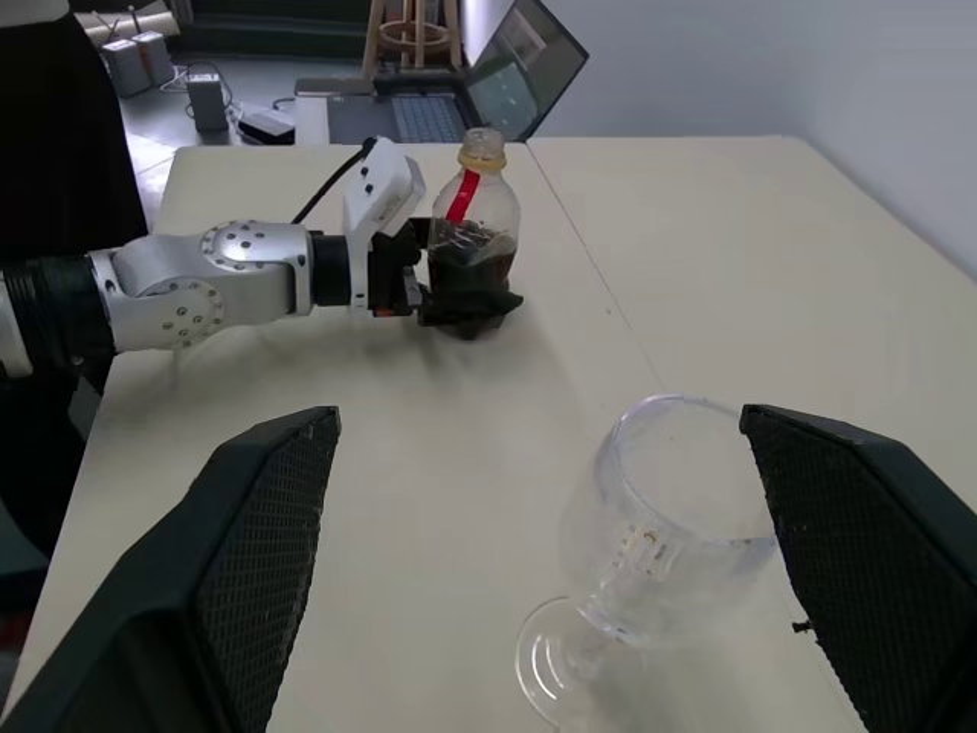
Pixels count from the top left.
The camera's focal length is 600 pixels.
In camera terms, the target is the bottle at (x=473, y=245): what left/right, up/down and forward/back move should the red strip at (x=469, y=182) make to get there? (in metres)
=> right: 0.003 m, then down: 0.038 m, then forward: 0.020 m
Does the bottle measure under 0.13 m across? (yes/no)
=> yes
